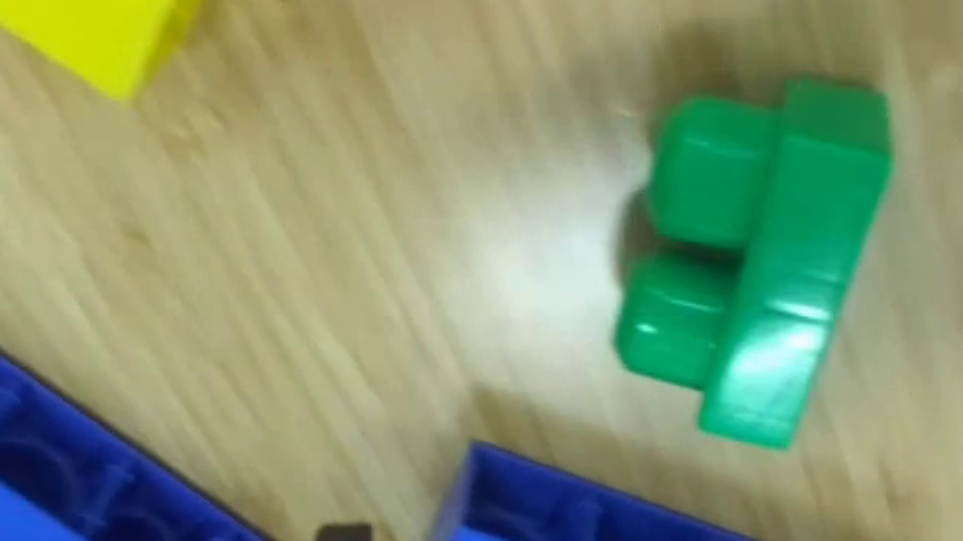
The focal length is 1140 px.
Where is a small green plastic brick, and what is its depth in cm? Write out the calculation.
Location: (765, 192)
Edge pixels: (697, 388), (800, 81)
Span in the image = sqrt((800 - 697)^2 + (388 - 81)^2) = 324 px
Physical span ≈ 6.1 cm
Distance = focal length * physical span / span in the image = 1140 * 6.1 / 324 = 21.5 cm
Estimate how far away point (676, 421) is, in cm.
26.9
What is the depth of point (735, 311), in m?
0.21
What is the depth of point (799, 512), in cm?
28.0
